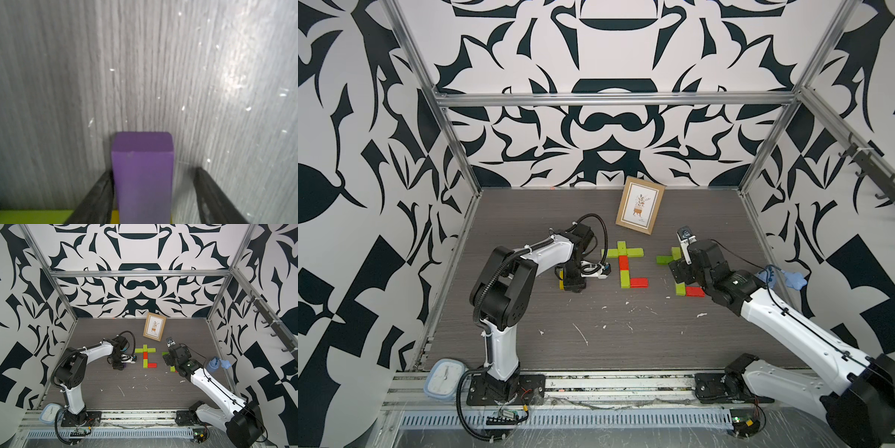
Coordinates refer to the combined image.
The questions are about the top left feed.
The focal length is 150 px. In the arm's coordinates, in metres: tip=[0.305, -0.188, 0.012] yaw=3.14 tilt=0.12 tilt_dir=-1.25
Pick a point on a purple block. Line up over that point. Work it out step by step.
Purple block: at (142, 182)
Spot straight below the gripper: (152, 180)
Gap right in the image ≈ -0.004 m
Gap up in the image ≈ 0.014 m
Image right, in the arm's axes = (cos(yaw), sin(yaw)) = (cos(3.14), sin(3.14)) = (-1.000, 0.002)
Image up, in the arm's axes = (-sin(yaw), cos(yaw)) = (-0.002, -1.000)
Move = gap right × image right + gap up × image up = -0.004 × (-1.000, 0.002) + 0.014 × (-0.002, -1.000) = (0.004, -0.014) m
New position = tip + move = (0.305, -0.188) + (0.004, -0.014) = (0.309, -0.202) m
Length of the move = √(0.004² + (-0.014)²) = 0.015 m
Already lined up (within 0.02 m)? 0.015 < 0.02, so yes
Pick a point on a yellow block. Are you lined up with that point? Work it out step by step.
Yellow block: at (115, 223)
Spot straight below the gripper: (152, 180)
Gap right in the image ≈ -0.023 m
Gap up in the image ≈ -0.025 m
Image right, in the arm's axes = (cos(yaw), sin(yaw)) = (cos(3.14), sin(3.14)) = (-1.000, 0.002)
Image up, in the arm's axes = (-sin(yaw), cos(yaw)) = (-0.002, -1.000)
Move = gap right × image right + gap up × image up = -0.023 × (-1.000, 0.002) + (-0.025) × (-0.002, -1.000) = (0.023, 0.025) m
New position = tip + move = (0.305, -0.188) + (0.023, 0.025) = (0.328, -0.163) m
Length of the move = √(0.023² + 0.025²) = 0.034 m
Lined up (within 0.02 m)? 0.034 ≥ 0.02, so no
